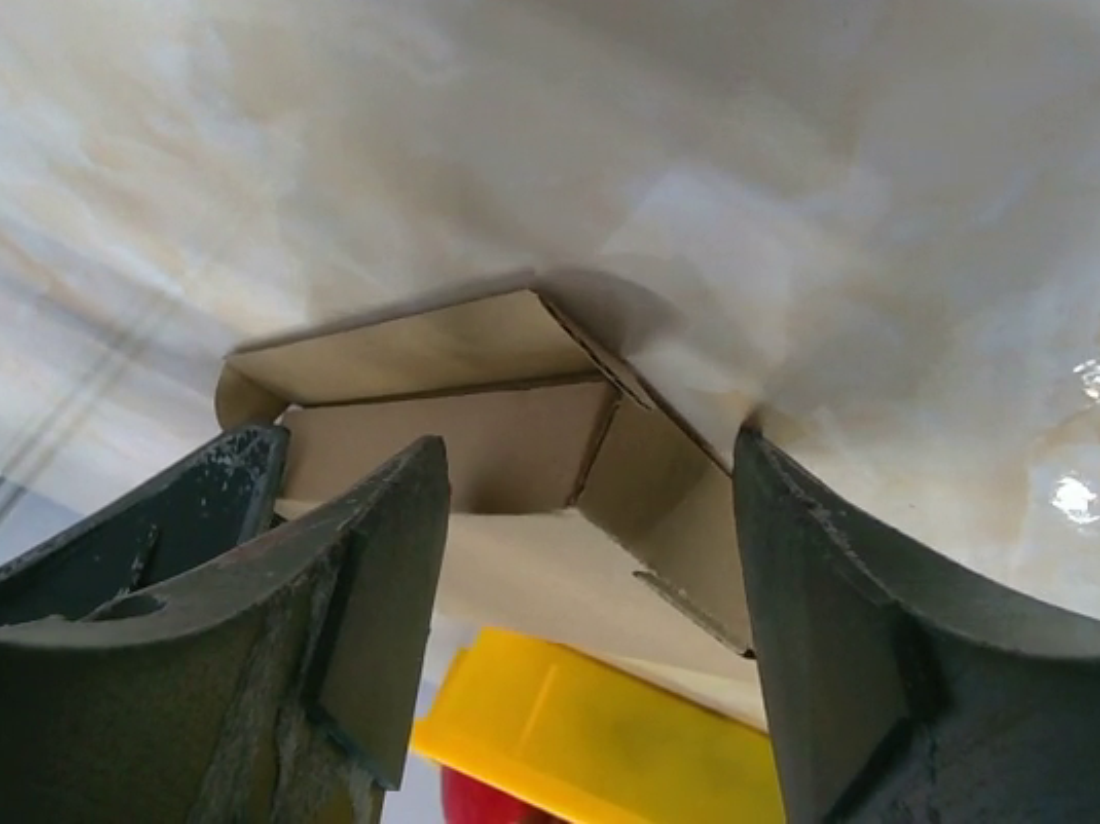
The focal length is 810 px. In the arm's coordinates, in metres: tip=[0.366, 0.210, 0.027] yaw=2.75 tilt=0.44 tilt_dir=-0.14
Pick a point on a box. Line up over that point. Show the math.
Box: at (593, 531)
Spot straight below the gripper: (592, 446)
Error right in the picture ≈ 0.007 m
Error up in the picture ≈ 0.003 m
Picture right, in the arm's axes = (cos(yaw), sin(yaw)) = (cos(2.75), sin(2.75)) = (-0.924, 0.382)
Picture up, in the arm's axes = (-sin(yaw), cos(yaw)) = (-0.382, -0.924)
Move = error right · picture right + error up · picture up = 0.007 · (-0.924, 0.382) + 0.003 · (-0.382, -0.924) = (-0.008, 0.000) m
Goal = tip + move = (0.366, 0.210) + (-0.008, 0.000) = (0.358, 0.210) m
Distance to move = √((-0.008)² + 0.000²) = 0.008 m
Lined up already (within 0.02 m)? 0.008 < 0.02, so yes
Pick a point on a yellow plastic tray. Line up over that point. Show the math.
Yellow plastic tray: at (552, 726)
Spot straight below the gripper: (592, 446)
Error right in the picture ≈ -0.011 m
Error up in the picture ≈ -0.234 m
Picture right, in the arm's axes = (cos(yaw), sin(yaw)) = (cos(2.75), sin(2.75)) = (-0.924, 0.382)
Picture up, in the arm's axes = (-sin(yaw), cos(yaw)) = (-0.382, -0.924)
Move = error right · picture right + error up · picture up = -0.011 · (-0.924, 0.382) + (-0.234) · (-0.382, -0.924) = (0.100, 0.212) m
Goal = tip + move = (0.366, 0.210) + (0.100, 0.212) = (0.466, 0.422) m
Distance to move = √(0.100² + 0.212²) = 0.234 m
Lined up already (within 0.02 m)? 0.234 ≥ 0.02, so no
